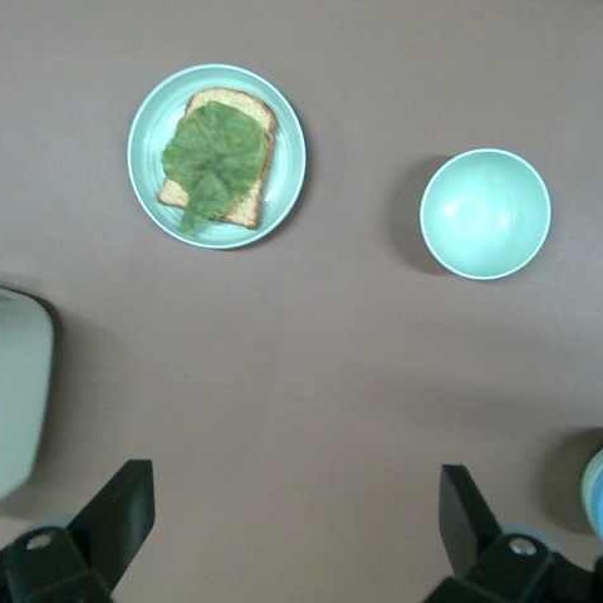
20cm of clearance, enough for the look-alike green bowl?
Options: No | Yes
Yes
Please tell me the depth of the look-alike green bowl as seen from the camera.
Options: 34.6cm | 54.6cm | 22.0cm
54.6cm
